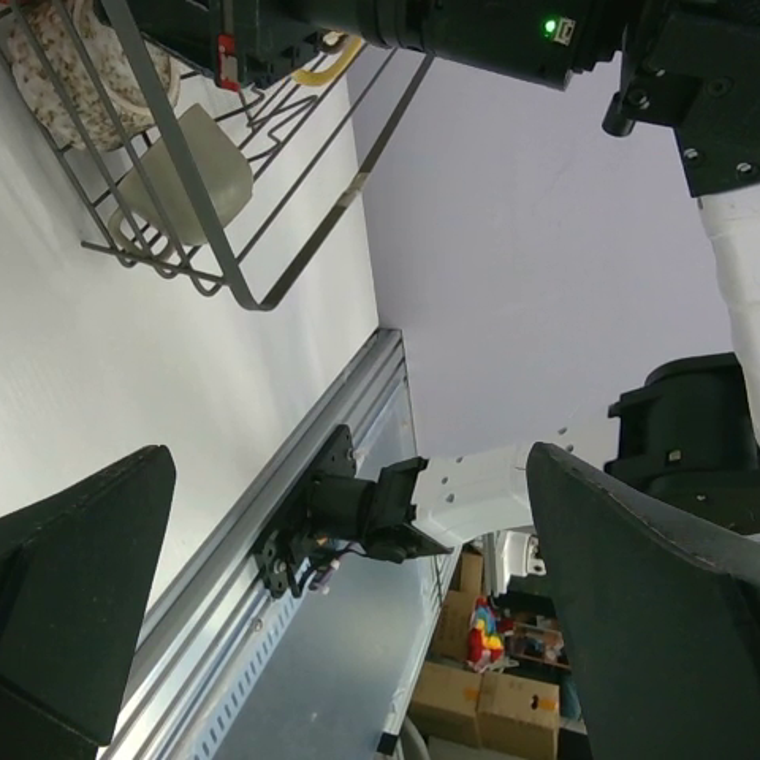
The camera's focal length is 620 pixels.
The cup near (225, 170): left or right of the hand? left
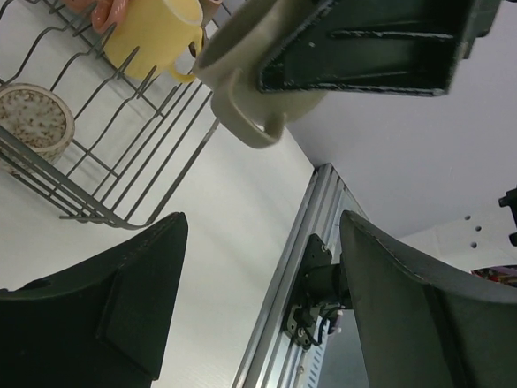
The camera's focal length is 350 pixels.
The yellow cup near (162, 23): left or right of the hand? left
